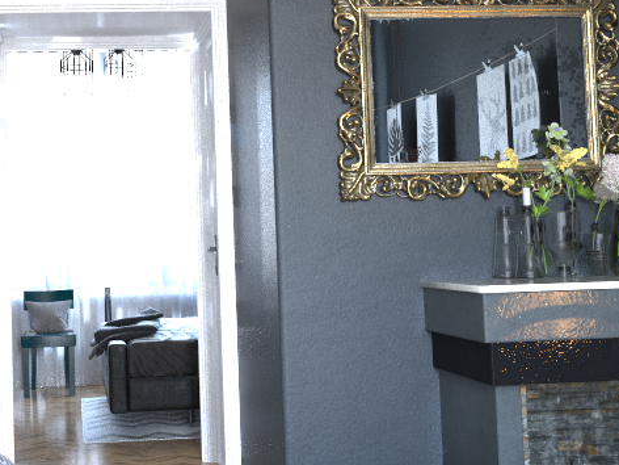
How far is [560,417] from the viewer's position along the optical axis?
13.9 ft

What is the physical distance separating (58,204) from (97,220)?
0.35 metres

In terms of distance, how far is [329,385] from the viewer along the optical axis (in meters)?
4.11

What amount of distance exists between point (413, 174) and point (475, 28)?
576 mm

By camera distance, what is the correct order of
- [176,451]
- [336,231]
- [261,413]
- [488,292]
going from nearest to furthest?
[488,292]
[336,231]
[261,413]
[176,451]

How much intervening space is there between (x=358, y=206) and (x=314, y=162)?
222 mm

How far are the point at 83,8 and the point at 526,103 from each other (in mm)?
2020

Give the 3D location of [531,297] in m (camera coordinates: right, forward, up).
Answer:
(0.67, 3.62, -0.19)

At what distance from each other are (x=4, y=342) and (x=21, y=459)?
2.47 feet

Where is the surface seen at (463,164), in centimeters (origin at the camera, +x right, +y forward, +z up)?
(54, 419, 24)

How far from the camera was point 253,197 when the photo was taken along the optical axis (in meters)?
4.57

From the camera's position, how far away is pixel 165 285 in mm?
9612

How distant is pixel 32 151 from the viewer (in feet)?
30.9

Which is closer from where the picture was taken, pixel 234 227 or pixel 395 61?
pixel 395 61

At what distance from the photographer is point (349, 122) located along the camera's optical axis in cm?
409

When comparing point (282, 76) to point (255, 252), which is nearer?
point (282, 76)

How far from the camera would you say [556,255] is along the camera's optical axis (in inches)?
160

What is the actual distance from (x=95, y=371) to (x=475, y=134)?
19.6ft

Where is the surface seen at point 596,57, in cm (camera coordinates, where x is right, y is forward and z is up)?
(103, 429, 63)

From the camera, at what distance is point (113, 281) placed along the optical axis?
9.57 meters

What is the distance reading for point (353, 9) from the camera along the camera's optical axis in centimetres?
412

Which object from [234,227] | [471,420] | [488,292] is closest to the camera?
[488,292]

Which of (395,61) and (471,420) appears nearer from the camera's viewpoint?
(471,420)
